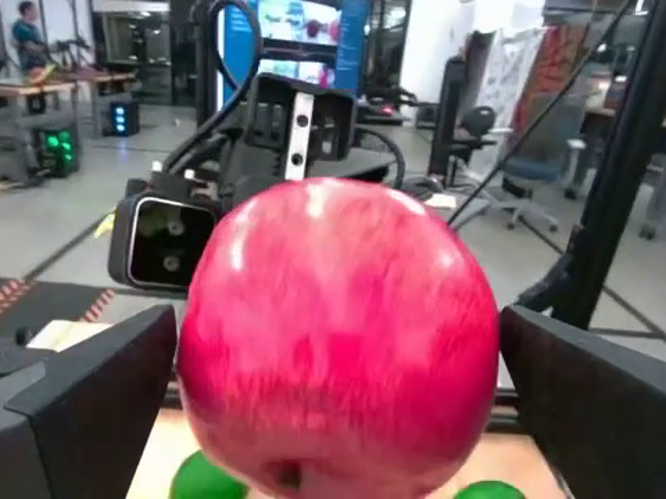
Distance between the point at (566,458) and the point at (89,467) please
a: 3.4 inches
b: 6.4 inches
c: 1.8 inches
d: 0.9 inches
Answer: a
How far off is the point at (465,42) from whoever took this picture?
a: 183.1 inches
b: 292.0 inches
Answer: a
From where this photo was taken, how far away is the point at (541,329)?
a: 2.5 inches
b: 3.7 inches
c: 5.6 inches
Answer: b
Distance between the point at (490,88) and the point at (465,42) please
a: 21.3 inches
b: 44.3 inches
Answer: a
